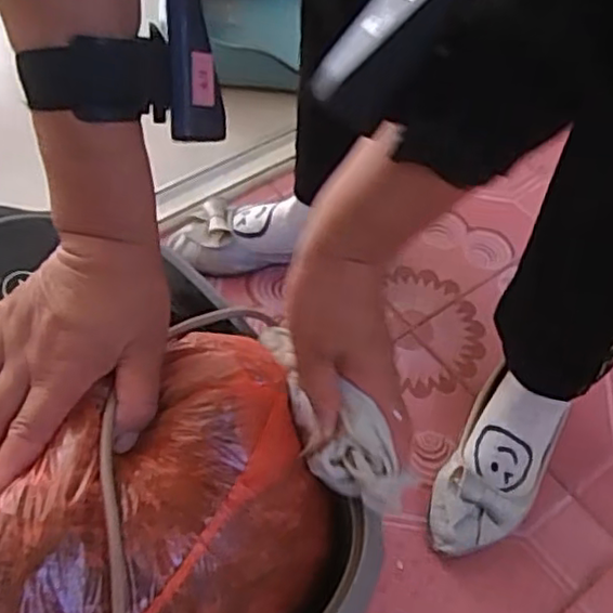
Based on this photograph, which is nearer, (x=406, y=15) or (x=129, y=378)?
(x=406, y=15)

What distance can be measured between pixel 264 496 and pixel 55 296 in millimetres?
150

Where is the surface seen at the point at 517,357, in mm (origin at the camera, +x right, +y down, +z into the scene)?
(185, 49, 611)

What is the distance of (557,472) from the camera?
0.682m

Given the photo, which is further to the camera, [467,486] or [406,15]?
[467,486]

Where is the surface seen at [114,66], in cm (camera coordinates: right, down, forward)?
(-9.1, -11.0, 34.1)

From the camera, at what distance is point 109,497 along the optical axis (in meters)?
0.317

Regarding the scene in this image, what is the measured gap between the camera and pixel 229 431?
0.341 metres

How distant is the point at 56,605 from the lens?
288 mm

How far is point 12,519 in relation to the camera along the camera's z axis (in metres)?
0.298

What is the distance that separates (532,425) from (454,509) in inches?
4.22

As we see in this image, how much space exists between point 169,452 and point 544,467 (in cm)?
44.0

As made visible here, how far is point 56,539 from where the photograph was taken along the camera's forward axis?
0.296 meters

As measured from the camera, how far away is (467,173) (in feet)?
1.099

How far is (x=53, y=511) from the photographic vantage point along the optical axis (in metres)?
0.301

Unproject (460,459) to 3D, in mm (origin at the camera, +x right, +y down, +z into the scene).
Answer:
(143, 145, 627)

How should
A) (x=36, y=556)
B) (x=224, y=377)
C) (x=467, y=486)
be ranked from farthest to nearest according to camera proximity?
(x=467, y=486)
(x=224, y=377)
(x=36, y=556)

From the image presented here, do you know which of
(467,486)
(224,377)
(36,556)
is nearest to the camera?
(36,556)

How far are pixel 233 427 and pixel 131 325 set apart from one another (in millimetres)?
76

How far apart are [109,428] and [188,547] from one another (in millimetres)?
73

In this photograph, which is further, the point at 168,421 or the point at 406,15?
the point at 168,421

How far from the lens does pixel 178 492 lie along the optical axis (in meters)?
0.330
